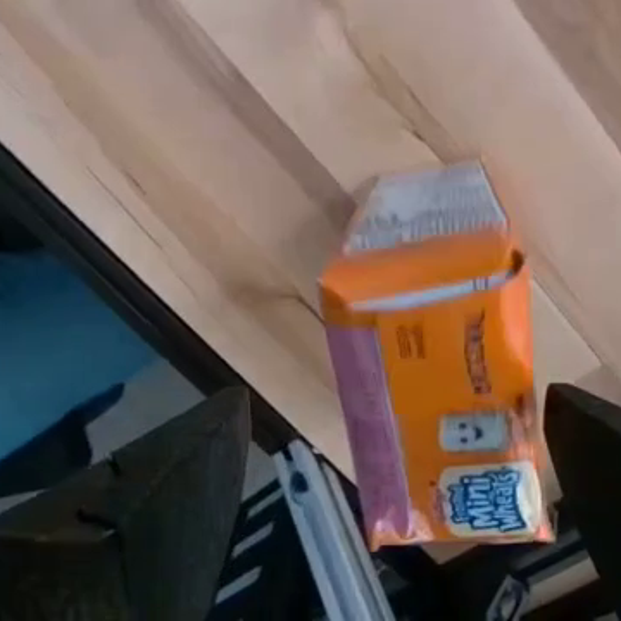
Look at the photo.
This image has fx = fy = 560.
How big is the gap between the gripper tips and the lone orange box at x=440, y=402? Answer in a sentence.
The gap from the gripper tips to the lone orange box at x=440, y=402 is around 9 millimetres.

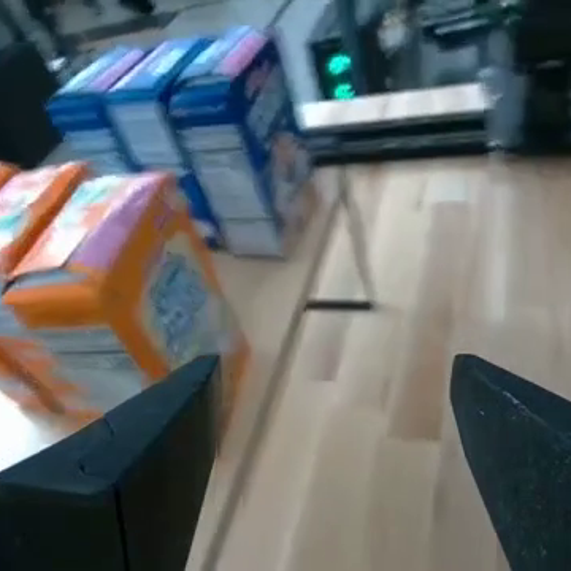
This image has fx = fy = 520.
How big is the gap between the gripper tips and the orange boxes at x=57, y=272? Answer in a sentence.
The gap from the gripper tips to the orange boxes at x=57, y=272 is around 114 millimetres.

